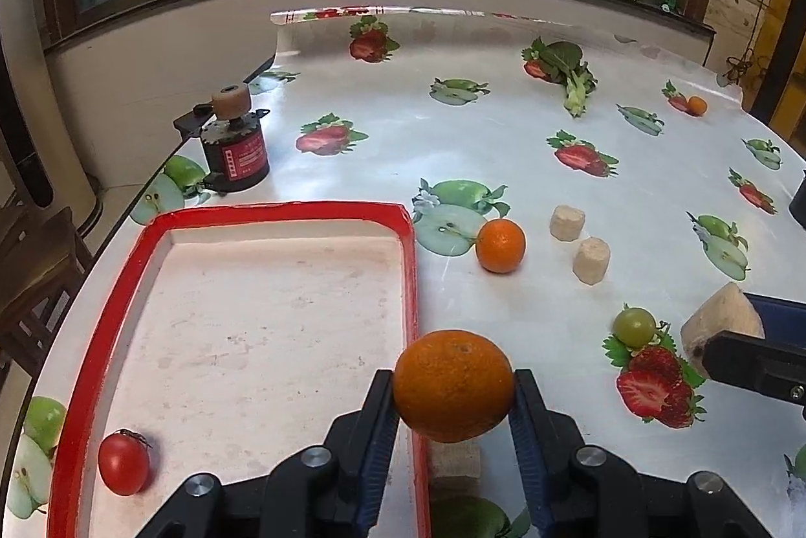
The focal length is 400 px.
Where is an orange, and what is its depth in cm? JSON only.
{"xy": [452, 379], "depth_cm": 10.5}
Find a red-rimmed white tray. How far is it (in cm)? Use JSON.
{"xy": [244, 325], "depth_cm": 22.7}
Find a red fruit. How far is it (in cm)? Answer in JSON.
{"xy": [660, 361], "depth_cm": 24.0}
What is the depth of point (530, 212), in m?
0.326
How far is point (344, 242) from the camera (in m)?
0.282
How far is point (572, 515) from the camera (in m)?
0.068
